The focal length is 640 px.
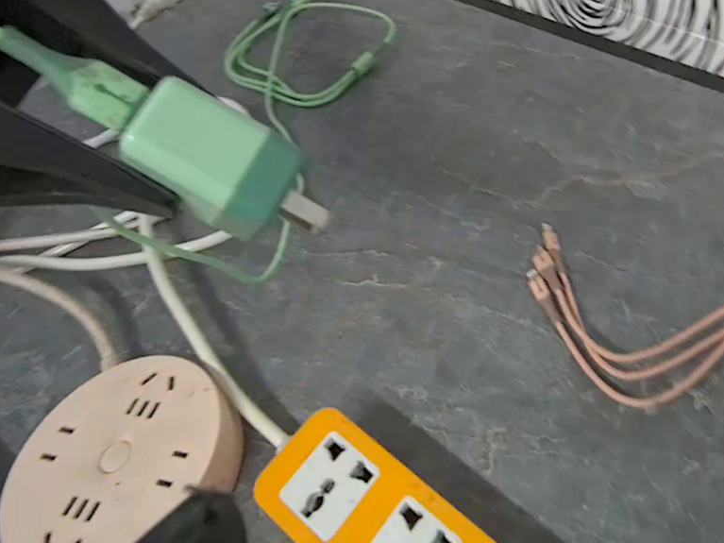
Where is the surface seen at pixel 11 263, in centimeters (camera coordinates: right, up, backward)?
(-21.9, 1.2, -50.0)

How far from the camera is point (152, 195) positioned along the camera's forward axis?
21.2 cm

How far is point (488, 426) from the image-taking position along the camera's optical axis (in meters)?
0.34

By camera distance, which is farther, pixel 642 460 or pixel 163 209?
pixel 642 460

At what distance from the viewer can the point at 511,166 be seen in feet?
1.45

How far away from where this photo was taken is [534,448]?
1.077 feet

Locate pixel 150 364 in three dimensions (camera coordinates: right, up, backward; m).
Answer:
(-0.105, -0.042, -0.395)

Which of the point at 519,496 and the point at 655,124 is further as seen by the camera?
the point at 655,124

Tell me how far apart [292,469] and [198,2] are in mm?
518

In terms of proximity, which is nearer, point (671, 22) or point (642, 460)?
point (642, 460)

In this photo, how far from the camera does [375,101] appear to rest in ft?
1.71

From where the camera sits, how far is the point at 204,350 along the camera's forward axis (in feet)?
1.30

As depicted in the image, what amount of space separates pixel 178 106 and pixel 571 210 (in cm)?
27.8

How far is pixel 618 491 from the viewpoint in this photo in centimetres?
30.3

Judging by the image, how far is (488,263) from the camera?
39.9 centimetres

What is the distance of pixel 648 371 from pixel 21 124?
280 mm

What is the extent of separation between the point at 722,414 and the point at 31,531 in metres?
0.33

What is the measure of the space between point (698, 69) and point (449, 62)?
215mm

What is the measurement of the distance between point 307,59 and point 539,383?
36.5 cm

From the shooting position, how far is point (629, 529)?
0.29 m

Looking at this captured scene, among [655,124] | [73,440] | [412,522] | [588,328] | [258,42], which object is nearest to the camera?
[412,522]

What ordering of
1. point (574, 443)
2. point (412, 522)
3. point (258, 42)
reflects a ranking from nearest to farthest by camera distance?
point (412, 522), point (574, 443), point (258, 42)

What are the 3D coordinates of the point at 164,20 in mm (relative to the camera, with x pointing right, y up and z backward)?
(-190, 239, -680)
